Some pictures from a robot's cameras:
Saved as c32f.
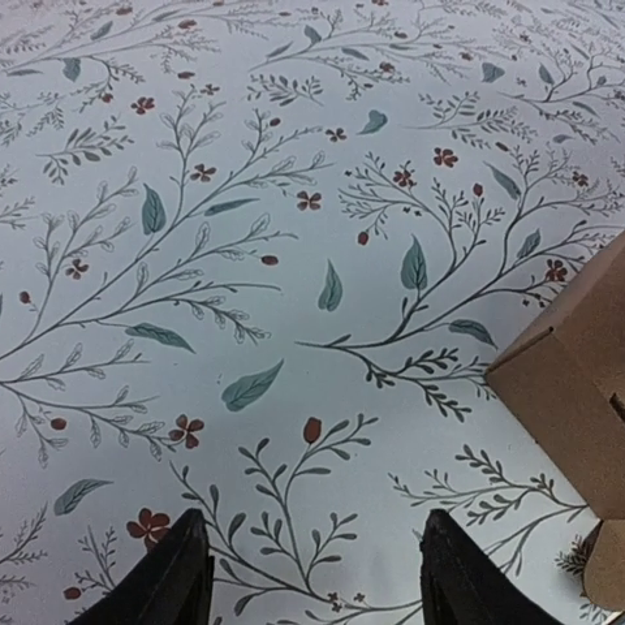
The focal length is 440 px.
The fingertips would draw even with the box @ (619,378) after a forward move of 5.5 centimetres.
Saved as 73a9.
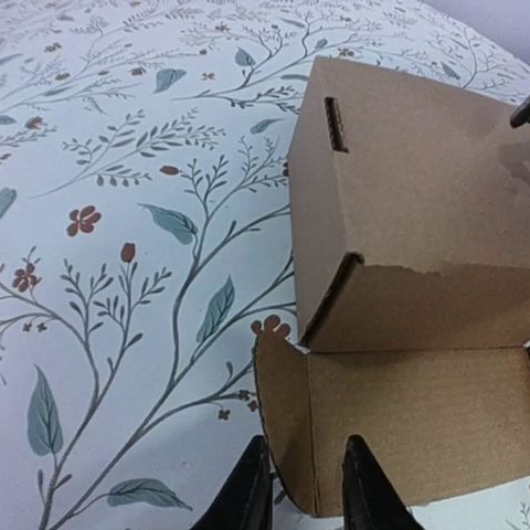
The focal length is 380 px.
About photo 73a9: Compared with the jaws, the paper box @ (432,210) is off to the right.
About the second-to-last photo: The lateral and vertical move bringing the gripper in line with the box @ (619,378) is 11.5 centimetres right and 0.2 centimetres up.
